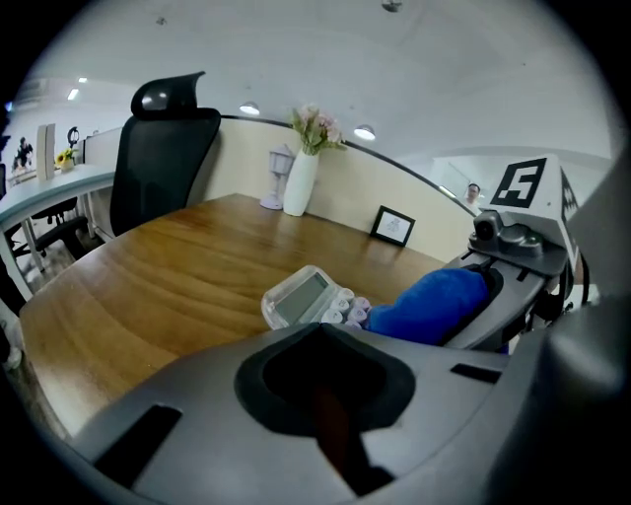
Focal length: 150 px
Range to the spot at pixel [336, 328] in inches? Roughly is fine. 4 inches
How much distance separates the camera from the spot at pixel [392, 224] in inches? Roughly is fine. 20 inches
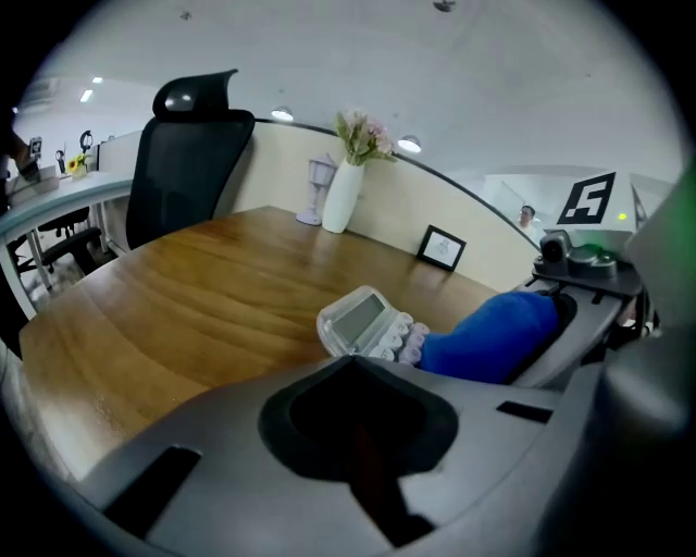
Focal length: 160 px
Range to the spot at pixel [370, 361] in inches? Roughly is fine. 4 inches
How much distance separates the camera from the spot at pixel [234, 153] in inches? Roughly is fine. 13 inches
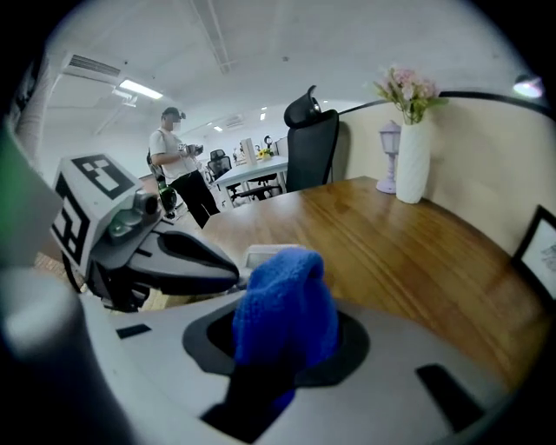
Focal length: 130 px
Range to the spot at pixel [309, 189] in inches? Roughly is fine. 17 inches
How much distance separates the camera from the spot at pixel [188, 129] in inches? Roughly is fine. 110 inches
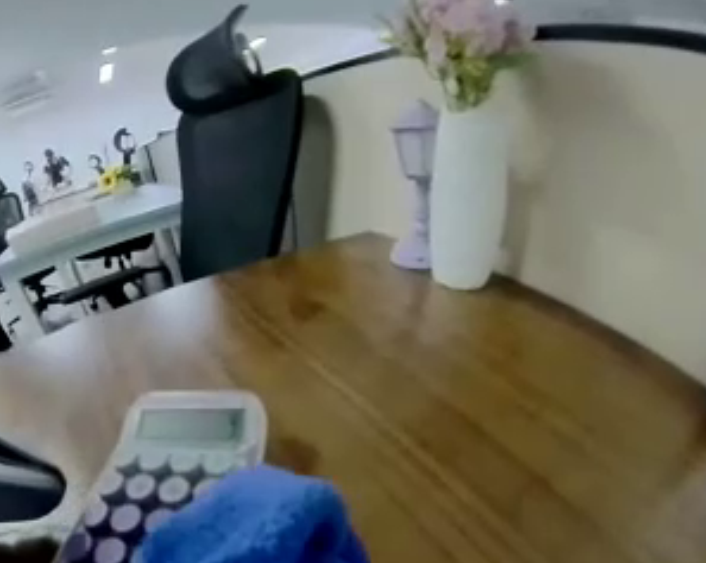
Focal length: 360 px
Range to the spot at pixel [89, 267] in inches? Roughly is fine. 91 inches
How much distance separates the camera from the spot at pixel [528, 257] in inches? Roughly is fine. 17 inches
